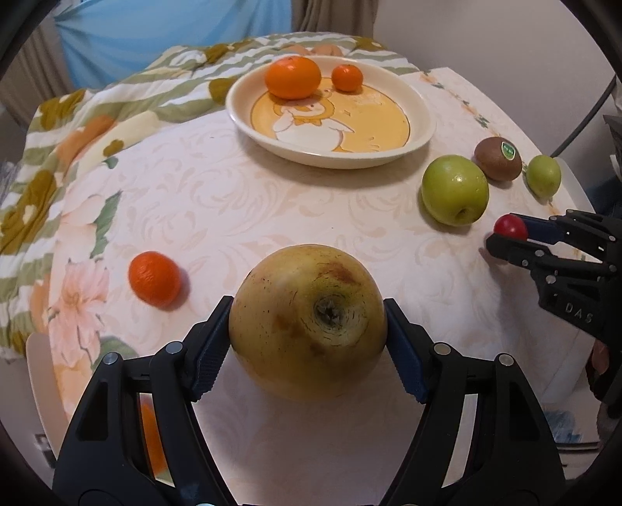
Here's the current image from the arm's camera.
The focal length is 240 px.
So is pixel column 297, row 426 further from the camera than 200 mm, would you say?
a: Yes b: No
b
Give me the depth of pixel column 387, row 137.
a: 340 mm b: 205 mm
b
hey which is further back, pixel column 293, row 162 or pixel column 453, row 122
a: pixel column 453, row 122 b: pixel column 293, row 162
a
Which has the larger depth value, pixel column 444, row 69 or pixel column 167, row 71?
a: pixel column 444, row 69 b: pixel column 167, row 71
b
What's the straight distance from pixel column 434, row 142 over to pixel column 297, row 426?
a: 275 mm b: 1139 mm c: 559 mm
a
